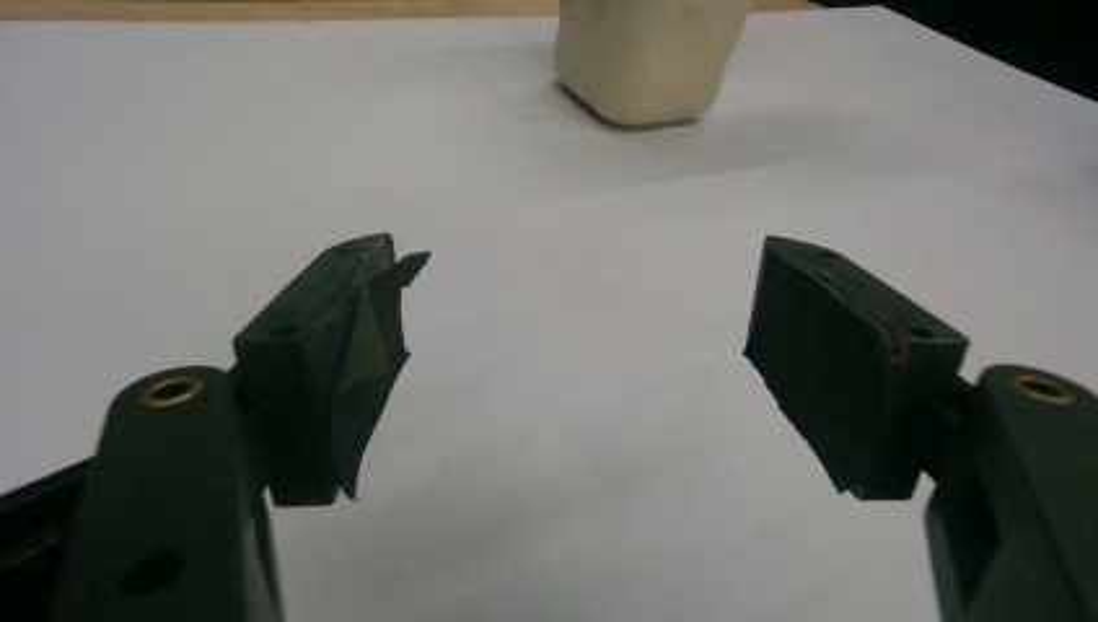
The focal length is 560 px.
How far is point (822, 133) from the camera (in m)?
0.357
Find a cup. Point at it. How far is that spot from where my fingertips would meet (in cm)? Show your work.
Where the fingertips would meet: pixel (574, 287), depth ≈ 10.8 cm
Cup: pixel (653, 53), depth ≈ 28.2 cm
Ahead = object depth - fingertip depth = 28.2 - 10.8 = 17.4 cm
Right of the fingertips ≈ 4.8 cm
Down from the fingertips ≈ -12.5 cm
Straight-line distance = sqrt(ahead^2 + right^2 + down^2) = sqrt(17.4^2 + 4.8^2 + (-12.5)^2) = 22.0 cm
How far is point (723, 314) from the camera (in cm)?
21.9
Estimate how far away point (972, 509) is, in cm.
6.7
